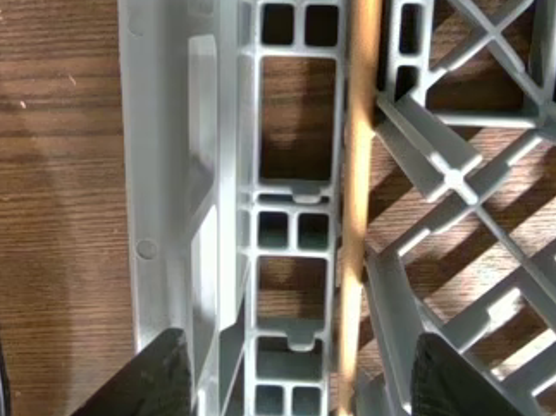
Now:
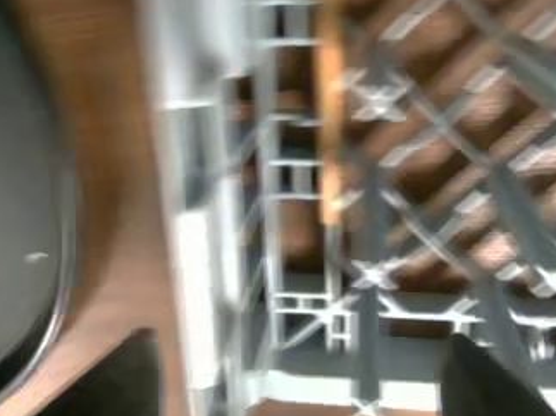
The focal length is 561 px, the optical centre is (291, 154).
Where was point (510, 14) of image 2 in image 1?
[526, 222]
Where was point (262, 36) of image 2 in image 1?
[251, 245]
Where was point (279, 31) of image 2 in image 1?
[270, 235]
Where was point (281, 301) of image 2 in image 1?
out of view
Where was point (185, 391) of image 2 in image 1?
out of view
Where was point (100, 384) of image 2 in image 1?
on the gripper
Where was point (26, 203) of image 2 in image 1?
out of view
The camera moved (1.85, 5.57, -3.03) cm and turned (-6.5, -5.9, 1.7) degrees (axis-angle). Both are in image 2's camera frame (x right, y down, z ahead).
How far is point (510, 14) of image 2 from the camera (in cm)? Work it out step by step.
Same point in image 1: (526, 222)
Lens distortion: small
Without the rotation = (526, 222) rotated by (6.5, 5.9, -1.7) degrees = (596, 152)
Parallax in y = 152 - 14 = 138 px
Pixels from centre = 152 - 154 = -2 px
Depth = (focal length * move down - pixels from centre * move ahead) / parallax = (561 * 5.57 - (-2) * (-3.03)) / 138 = (3124.77 - 6.06) / 138 = 3118.71 / 138 = 22.6 cm
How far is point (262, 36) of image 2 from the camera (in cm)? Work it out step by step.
Same point in image 1: (251, 245)
Lens distortion: small
Without the rotation = (251, 245) rotated by (6.5, 5.9, -1.7) degrees = (311, 181)
Parallax in y = 181 - 36 = 145 px
Pixels from centre = 181 - 154 = 27 px
Depth = (focal length * move down - pixels from centre * move ahead) / parallax = (561 * 5.57 - 27 * (-3.03)) / 145 = (3124.77 - (-81.81)) / 145 = 3206.58 / 145 = 22.1 cm
